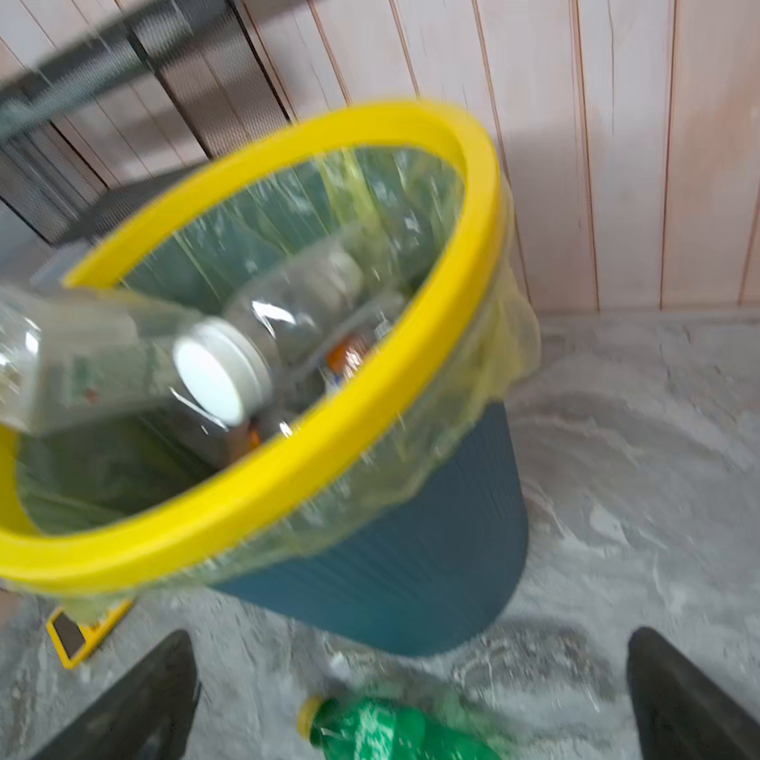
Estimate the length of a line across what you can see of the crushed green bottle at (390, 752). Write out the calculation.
Real span ≈ 12.3 cm
Endpoints: (323, 752), (496, 752)
Span in the image = 496 − 323 = 173 px
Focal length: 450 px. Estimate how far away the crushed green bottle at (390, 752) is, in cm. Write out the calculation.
Depth = focal length × real span ÷ span in the image = 450 × 12.3 ÷ 173 = 32.0 cm
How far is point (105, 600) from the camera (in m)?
0.145
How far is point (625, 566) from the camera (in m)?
0.352
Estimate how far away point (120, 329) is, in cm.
22.1
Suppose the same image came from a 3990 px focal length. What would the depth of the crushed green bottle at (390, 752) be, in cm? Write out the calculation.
Depth = focal length × real span ÷ span in the image = 3990 × 12.3 ÷ 173 = 283.7 cm
